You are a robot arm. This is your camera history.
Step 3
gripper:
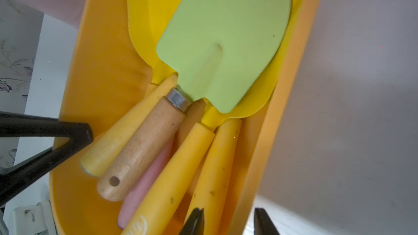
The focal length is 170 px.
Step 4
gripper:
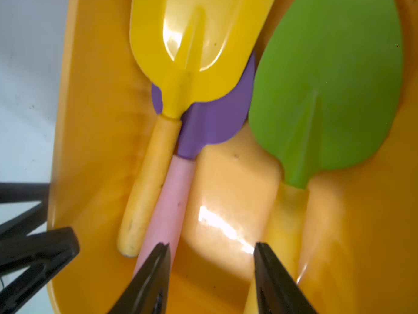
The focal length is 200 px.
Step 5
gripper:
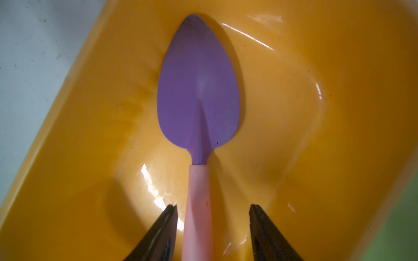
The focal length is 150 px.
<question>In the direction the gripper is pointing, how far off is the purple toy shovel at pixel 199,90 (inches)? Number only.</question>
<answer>2.3</answer>
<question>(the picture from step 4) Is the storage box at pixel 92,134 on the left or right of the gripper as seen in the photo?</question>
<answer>left</answer>
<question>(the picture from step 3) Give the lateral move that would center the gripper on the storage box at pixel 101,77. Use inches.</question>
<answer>left by 4.4</answer>
